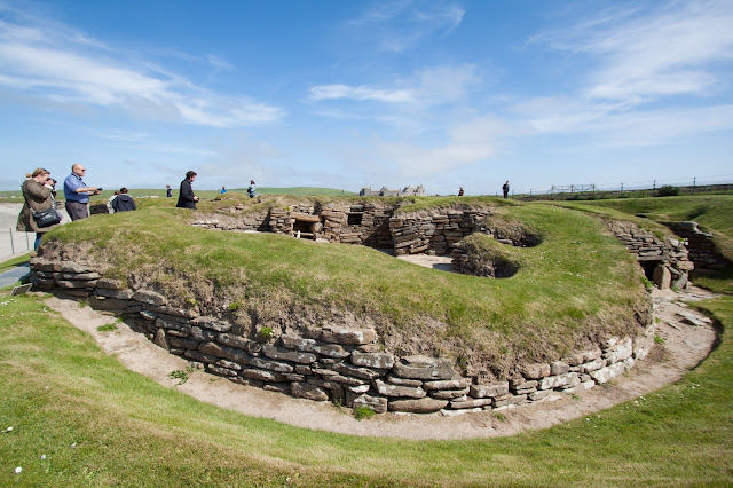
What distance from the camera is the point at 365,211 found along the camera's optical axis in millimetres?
22266

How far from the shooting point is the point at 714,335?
11844mm

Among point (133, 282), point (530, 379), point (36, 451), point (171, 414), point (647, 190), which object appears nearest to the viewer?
point (36, 451)

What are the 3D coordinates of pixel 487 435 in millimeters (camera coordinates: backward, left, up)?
(-6910, -2325, -3692)

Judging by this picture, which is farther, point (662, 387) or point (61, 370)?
point (662, 387)

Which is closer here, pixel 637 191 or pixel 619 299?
pixel 619 299

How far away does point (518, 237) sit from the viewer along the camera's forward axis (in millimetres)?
16719

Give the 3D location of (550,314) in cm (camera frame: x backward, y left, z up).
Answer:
(-876, -448, -172)

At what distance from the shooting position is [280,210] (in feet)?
66.6

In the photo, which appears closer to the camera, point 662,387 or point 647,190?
point 662,387

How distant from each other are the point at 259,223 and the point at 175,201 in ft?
21.6

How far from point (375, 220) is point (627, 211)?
23294 millimetres

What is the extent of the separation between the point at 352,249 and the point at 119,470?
328 inches

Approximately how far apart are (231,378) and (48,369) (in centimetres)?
326

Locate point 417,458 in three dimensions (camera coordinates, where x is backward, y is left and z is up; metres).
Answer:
(-5.81, -0.82, -3.47)

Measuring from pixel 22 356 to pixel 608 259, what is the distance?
1664 cm

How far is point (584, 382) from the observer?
846 centimetres

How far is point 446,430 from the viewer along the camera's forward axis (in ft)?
23.0

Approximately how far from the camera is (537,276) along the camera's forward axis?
11.4 metres

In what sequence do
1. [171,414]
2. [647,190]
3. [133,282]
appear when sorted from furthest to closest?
[647,190] > [133,282] > [171,414]

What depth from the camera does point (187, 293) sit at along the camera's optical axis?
8.96m

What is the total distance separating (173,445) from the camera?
186 inches

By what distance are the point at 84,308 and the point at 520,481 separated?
10875 millimetres
